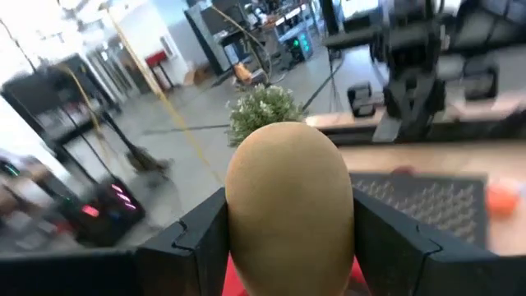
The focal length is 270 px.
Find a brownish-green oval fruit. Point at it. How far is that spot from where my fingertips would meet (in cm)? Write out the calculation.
Where the fingertips would meet: pixel (289, 197), depth ≈ 11.0 cm
Brownish-green oval fruit: pixel (289, 210), depth ≈ 8.4 cm
Ahead = object depth - fingertip depth = 8.4 - 11.0 = -2.6 cm
Right of the fingertips ≈ -0.2 cm
Down from the fingertips ≈ 0.0 cm
Straight-line distance = √(ahead² + right² + down²) = √((-2.6)² + (-0.2)² + 0.0²) = 2.6 cm
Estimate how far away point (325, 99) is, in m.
3.255
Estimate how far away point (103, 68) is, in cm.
494.8
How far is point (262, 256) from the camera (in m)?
0.085
